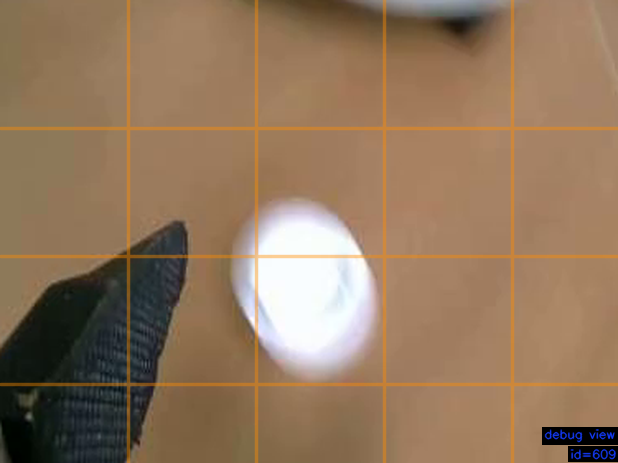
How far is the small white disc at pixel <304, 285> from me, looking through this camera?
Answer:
15 in
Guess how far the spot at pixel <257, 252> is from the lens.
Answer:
15 in
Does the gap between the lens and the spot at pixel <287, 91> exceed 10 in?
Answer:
yes
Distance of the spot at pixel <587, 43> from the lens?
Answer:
21 in
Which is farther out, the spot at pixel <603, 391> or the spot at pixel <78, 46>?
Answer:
the spot at pixel <78, 46>
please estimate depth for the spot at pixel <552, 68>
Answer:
20 in
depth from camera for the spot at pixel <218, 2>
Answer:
20 in
